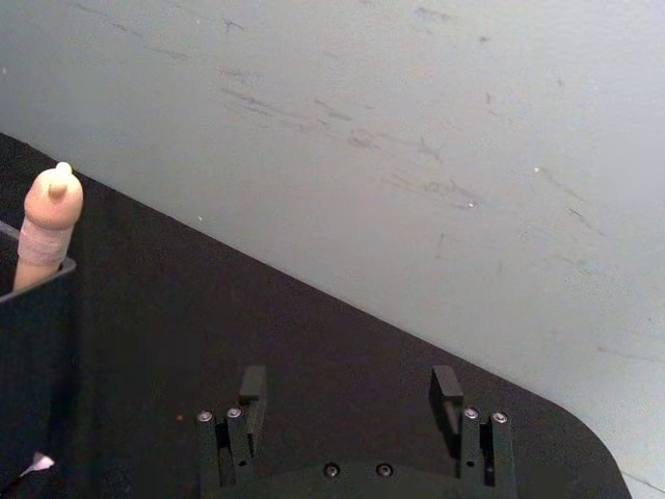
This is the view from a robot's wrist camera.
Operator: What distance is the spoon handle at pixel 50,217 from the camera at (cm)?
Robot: That's 14.1 centimetres.
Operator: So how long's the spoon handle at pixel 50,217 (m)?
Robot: Around 0.046 metres, longest side.
